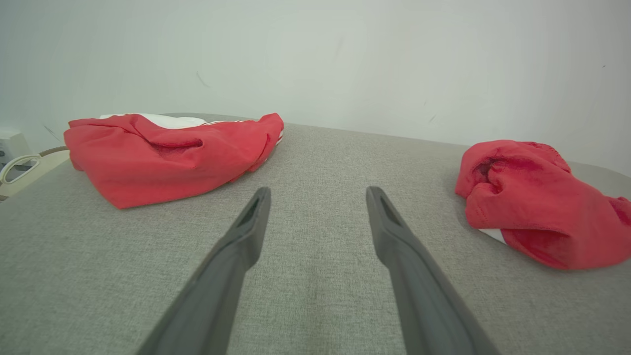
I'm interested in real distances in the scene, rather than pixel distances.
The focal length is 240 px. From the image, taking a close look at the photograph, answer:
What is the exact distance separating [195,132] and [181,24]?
16.57 inches

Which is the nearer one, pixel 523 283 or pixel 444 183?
pixel 523 283

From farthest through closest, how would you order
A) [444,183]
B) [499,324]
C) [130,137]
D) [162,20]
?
[162,20]
[444,183]
[130,137]
[499,324]

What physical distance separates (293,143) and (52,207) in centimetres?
25.7

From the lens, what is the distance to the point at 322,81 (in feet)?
1.771

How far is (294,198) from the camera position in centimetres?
23.6

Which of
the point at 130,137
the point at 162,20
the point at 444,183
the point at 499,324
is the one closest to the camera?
the point at 499,324

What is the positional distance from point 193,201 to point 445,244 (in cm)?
22.7

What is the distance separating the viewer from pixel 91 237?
0.597 feet

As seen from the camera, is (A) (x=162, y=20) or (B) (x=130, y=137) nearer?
(B) (x=130, y=137)

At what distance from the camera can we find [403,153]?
13.88 inches

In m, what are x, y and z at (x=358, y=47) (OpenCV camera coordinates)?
(0.092, -0.261, 0.505)

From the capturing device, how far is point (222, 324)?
0.202 feet

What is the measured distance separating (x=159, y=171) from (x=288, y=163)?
132mm

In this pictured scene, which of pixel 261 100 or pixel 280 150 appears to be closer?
pixel 280 150

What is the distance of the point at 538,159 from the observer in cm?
20.8

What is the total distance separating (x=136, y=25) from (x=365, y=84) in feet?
1.638

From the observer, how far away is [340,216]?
22.2cm

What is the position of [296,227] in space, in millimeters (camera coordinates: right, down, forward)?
(-15, 48, 207)

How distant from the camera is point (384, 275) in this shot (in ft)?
0.588

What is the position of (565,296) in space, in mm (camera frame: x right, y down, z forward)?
(201, 100, 181)

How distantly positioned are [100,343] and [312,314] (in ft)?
0.405

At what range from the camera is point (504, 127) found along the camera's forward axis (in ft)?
1.941
